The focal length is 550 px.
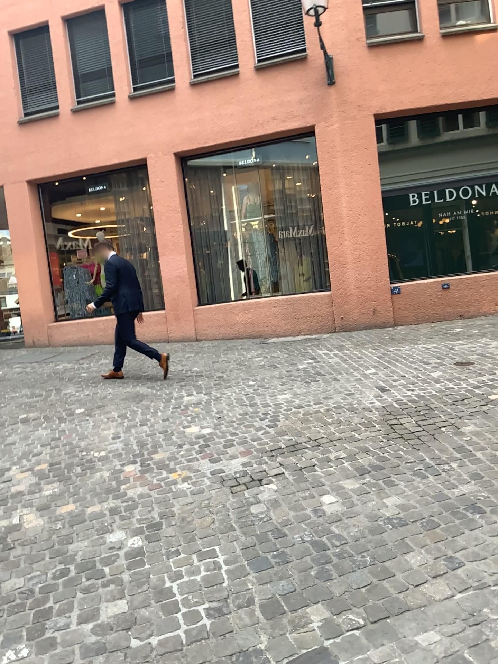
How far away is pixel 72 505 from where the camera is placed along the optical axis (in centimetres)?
334

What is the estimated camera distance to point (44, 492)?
3.58 meters

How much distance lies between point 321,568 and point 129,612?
0.85 m

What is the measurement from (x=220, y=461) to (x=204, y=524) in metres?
0.85

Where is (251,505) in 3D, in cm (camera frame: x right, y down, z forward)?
(2, 102, 310)

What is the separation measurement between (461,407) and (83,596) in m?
3.15

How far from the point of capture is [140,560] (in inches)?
105

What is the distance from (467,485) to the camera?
9.96 ft

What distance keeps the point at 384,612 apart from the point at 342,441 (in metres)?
1.81

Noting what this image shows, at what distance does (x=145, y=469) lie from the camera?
3777 mm

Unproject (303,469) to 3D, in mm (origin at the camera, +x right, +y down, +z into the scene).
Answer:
(356, 925, 3506)

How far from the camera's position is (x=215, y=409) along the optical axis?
16.3 feet

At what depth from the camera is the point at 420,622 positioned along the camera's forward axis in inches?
81.1

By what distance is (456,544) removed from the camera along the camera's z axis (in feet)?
8.22

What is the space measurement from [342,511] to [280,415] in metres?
1.77

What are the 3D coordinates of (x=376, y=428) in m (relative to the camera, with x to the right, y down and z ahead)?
(0.96, 0.77, 4.10)

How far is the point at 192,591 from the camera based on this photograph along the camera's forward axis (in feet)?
7.81
